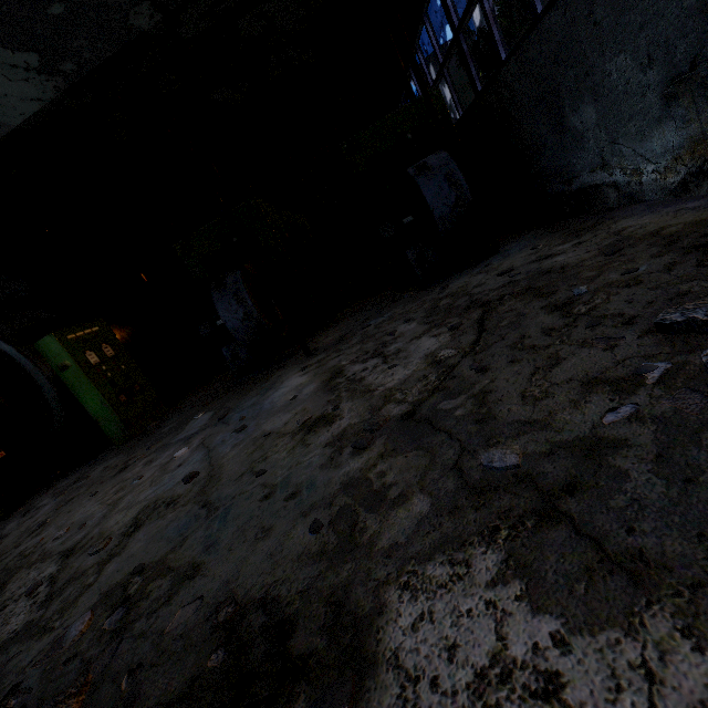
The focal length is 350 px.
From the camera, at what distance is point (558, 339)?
2.51 meters

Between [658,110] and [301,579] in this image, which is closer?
[301,579]

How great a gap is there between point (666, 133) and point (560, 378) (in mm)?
3644

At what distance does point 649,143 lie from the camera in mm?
3990

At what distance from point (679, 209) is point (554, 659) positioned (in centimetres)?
448

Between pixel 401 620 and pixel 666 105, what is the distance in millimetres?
5170

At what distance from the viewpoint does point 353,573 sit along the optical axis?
1570 millimetres

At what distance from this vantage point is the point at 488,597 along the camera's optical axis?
121 cm

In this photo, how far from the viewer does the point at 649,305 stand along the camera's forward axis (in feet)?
7.60

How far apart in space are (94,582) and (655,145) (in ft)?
22.2

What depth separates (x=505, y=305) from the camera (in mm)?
3609

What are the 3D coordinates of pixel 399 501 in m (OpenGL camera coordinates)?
(0.24, -0.76, -1.83)

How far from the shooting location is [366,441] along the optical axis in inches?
97.6

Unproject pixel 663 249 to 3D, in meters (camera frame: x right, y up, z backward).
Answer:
(2.60, 0.88, -2.98)

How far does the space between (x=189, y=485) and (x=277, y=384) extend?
83.1 inches

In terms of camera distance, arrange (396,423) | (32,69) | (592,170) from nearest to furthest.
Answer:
(396,423)
(592,170)
(32,69)

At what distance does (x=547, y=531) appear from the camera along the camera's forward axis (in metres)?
1.31

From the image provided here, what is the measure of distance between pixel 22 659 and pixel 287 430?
222cm

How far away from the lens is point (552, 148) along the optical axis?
18.7 feet

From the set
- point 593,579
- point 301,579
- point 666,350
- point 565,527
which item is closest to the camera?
point 593,579

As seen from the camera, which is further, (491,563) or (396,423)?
(396,423)

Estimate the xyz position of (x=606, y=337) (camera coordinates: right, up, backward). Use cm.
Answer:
(158, 10, -221)

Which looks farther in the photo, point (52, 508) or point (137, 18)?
point (137, 18)
